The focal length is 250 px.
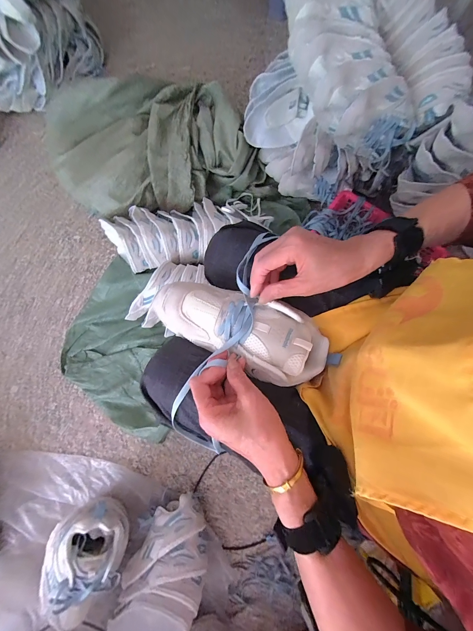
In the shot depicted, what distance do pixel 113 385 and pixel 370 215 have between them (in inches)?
37.28

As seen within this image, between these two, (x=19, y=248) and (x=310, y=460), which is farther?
(x=19, y=248)

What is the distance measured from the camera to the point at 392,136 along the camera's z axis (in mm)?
576

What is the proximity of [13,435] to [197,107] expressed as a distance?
112.9cm

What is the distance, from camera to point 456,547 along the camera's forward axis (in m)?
0.169

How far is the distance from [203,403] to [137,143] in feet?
2.717

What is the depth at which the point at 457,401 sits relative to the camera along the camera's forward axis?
6.54 inches

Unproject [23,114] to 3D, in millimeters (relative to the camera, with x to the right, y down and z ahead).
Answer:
(-828, -779, 959)

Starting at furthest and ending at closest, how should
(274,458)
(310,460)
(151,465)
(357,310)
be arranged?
(151,465) → (357,310) → (310,460) → (274,458)

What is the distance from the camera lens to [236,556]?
2.190ft

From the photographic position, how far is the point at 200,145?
753 mm

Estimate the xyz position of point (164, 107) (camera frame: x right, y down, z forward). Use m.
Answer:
(-0.208, -0.602, 0.715)

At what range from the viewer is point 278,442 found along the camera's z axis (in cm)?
24.5

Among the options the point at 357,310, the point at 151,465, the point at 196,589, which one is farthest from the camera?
the point at 151,465

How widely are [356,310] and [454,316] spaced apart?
5.00 inches

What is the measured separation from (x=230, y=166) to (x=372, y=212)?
18.50 inches

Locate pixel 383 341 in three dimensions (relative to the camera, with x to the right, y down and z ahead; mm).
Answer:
(141, 25, 236)

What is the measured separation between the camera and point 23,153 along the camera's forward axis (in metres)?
0.933

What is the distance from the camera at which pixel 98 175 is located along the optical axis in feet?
2.475

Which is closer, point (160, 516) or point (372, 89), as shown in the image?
point (372, 89)

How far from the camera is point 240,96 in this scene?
995 mm

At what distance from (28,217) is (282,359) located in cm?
107.1

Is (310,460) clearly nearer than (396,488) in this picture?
No
